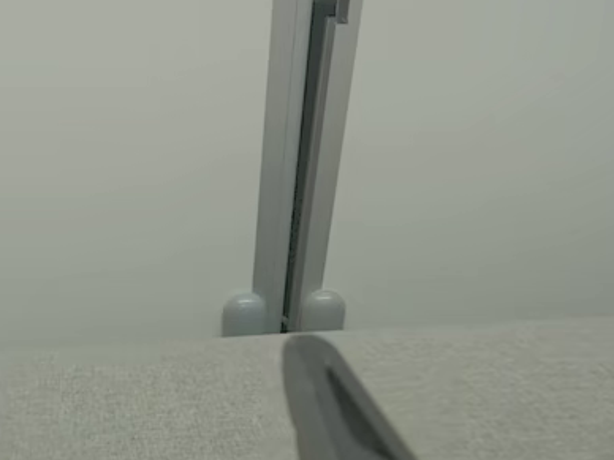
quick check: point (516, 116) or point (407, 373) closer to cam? Point (407, 373).
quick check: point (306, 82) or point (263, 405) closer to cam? Point (263, 405).
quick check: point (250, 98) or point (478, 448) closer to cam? Point (478, 448).
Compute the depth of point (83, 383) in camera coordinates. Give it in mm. ~338mm.
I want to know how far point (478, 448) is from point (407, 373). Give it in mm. ~64mm.
